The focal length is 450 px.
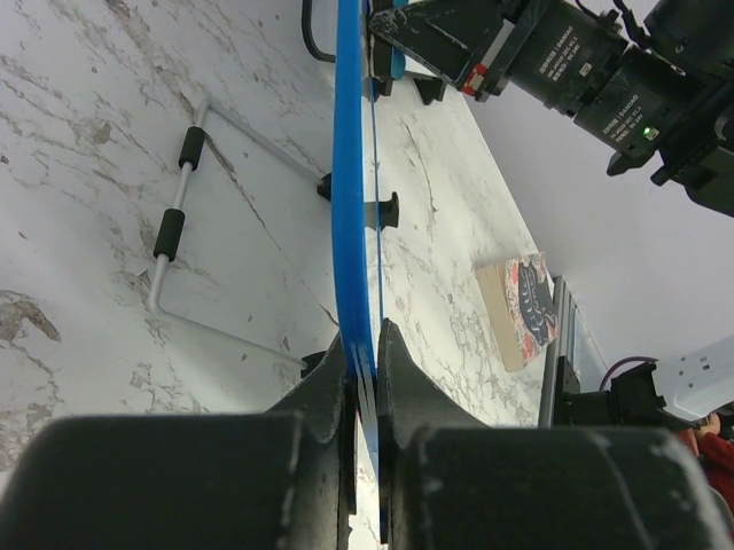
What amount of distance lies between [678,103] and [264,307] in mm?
285

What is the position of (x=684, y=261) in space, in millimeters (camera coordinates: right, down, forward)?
(538, -27, 770)

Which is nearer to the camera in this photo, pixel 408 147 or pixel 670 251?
pixel 408 147

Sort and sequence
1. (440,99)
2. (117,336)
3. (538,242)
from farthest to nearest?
(538,242)
(440,99)
(117,336)

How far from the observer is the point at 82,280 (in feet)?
0.647

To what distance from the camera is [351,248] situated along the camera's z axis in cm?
8.3

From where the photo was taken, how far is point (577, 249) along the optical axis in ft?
2.719

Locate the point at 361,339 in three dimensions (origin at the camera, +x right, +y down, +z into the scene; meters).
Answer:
(-0.002, 0.013, 0.093)

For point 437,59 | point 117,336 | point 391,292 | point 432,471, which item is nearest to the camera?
point 432,471

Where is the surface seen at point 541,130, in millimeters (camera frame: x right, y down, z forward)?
(275, -241, 728)

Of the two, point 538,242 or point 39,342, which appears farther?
point 538,242

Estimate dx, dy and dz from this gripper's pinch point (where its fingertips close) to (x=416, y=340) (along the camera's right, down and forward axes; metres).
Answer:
(0.040, 0.038, 0.250)

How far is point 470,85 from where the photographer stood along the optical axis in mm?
297

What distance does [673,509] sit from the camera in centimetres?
3.1

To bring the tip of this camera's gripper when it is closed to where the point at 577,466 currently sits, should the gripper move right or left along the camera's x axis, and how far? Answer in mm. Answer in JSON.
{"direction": "right", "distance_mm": 17}

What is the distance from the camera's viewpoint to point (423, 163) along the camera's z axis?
51.4cm

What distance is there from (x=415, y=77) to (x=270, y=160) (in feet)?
0.931

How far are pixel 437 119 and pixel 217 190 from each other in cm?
39.3

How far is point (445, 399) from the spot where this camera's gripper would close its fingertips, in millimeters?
63

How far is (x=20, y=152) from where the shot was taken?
192 mm

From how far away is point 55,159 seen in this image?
0.202m

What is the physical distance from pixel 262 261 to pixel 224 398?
8.8cm

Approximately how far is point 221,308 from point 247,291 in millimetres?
22

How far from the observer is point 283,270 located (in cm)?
29.6

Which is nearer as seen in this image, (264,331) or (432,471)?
(432,471)

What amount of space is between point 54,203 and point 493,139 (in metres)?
0.691

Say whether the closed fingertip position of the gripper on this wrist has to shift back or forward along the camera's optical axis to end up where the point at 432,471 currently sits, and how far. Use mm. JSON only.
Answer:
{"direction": "back", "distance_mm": 116}
